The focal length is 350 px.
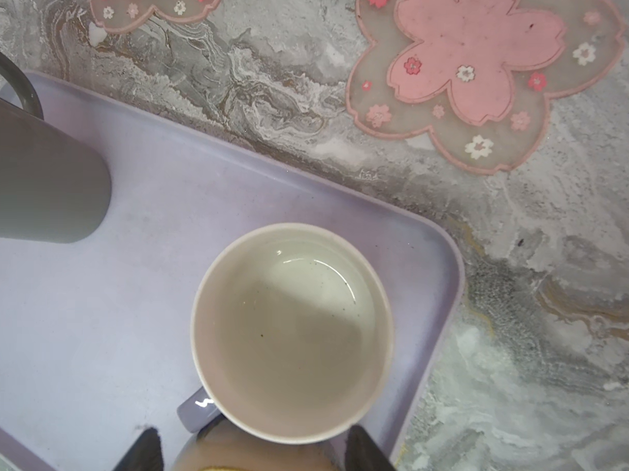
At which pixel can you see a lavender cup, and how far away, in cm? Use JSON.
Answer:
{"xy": [199, 412], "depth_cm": 15.9}

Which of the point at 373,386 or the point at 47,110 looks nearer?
the point at 373,386

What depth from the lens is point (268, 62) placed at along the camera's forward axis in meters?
0.256

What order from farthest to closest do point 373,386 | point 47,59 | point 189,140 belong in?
1. point 47,59
2. point 189,140
3. point 373,386

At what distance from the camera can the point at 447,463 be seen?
22.1cm

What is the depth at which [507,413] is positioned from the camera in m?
0.223

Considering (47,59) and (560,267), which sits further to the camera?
(47,59)

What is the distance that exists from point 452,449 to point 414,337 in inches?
2.54

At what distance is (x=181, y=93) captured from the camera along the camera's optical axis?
25.7 centimetres

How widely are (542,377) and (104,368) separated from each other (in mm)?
286

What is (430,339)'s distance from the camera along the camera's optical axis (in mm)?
222

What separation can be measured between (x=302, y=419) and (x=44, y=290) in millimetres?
233

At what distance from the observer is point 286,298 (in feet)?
0.746

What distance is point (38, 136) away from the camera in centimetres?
18.3

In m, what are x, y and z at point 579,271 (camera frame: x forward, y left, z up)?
(0.230, -0.147, -0.020)

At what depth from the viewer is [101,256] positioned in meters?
0.244

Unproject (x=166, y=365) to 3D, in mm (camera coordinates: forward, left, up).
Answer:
(233, 107, -88)

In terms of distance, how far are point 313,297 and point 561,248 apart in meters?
0.144
